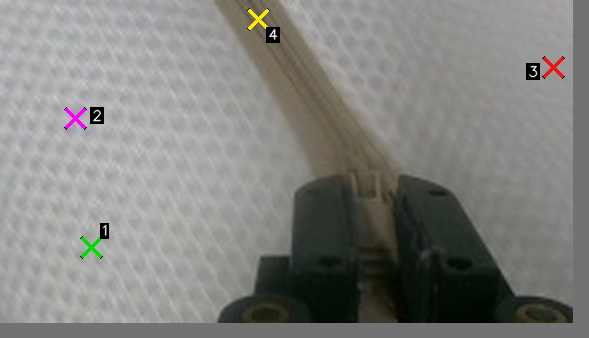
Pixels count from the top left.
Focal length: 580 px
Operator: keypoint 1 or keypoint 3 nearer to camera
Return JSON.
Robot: {"value": "keypoint 1"}
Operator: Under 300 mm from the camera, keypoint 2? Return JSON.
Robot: {"value": true}
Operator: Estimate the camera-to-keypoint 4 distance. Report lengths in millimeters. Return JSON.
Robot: {"value_mm": 122}
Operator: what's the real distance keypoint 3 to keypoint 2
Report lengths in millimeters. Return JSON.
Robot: {"value_mm": 110}
